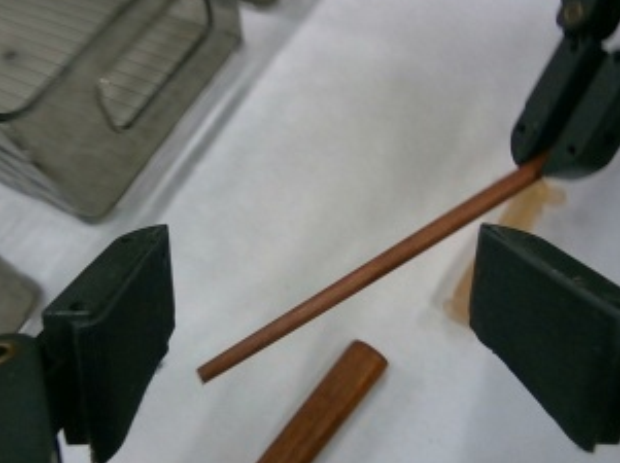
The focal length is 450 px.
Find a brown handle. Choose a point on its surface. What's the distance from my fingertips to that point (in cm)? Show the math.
Where the fingertips would meet: pixel (324, 250), depth ≈ 11.4 cm
Brown handle: pixel (349, 381), depth ≈ 16.5 cm
Ahead = object depth − fingertip depth = 16.5 − 11.4 = 5.1 cm
Right of the fingertips ≈ 1.4 cm
Down from the fingertips ≈ 5.2 cm
Straight-line distance = √(ahead² + right² + down²) = √(5.1² + 1.4² + 5.2²) = 7.4 cm
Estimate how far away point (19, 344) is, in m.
0.065
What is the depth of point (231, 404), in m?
0.173
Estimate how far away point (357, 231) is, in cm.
20.9
